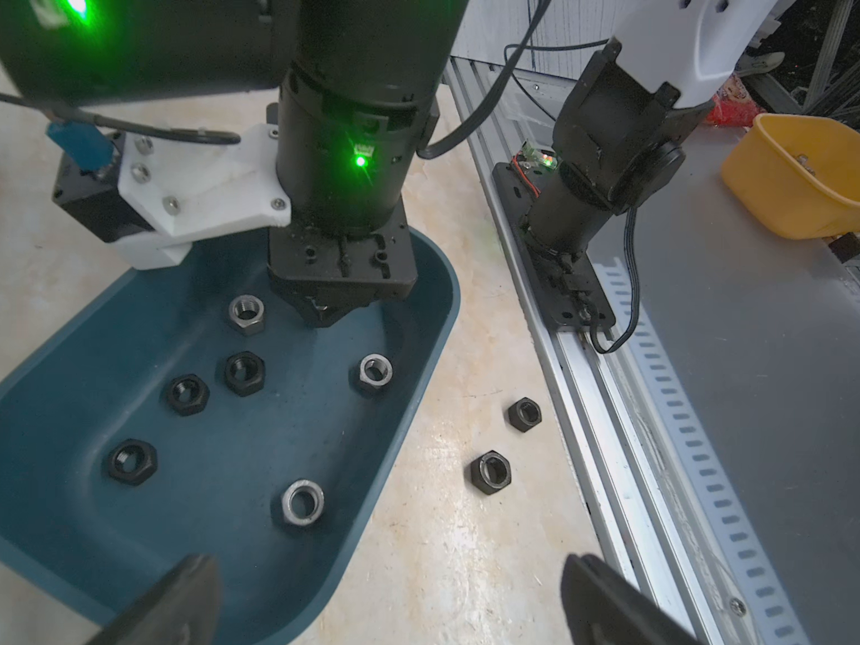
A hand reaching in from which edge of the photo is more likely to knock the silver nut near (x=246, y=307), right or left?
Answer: left
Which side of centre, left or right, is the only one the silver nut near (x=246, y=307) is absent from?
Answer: right
